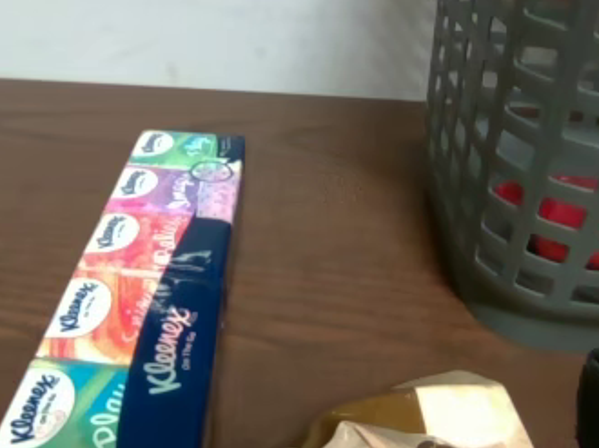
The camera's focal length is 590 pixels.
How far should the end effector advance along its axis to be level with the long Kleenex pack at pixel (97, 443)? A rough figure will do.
Approximately 8cm

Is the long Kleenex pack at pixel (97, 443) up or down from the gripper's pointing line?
Down

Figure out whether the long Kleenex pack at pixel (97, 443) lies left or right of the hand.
Left

